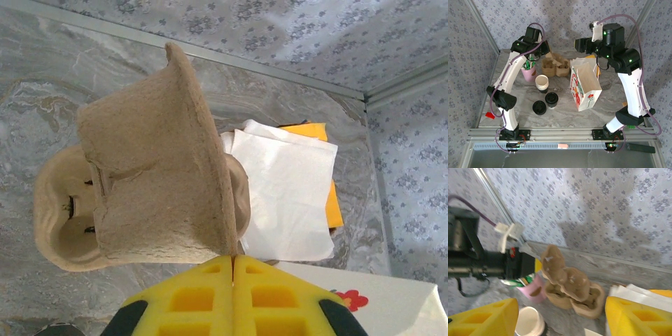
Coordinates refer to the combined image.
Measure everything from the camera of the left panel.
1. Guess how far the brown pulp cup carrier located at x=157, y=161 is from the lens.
9.7 cm
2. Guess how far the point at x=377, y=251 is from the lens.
63.6 cm
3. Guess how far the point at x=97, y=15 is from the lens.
42.4 cm
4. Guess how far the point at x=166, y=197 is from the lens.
9.4 cm
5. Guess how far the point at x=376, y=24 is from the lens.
49.1 cm
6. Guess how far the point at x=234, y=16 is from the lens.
44.8 cm
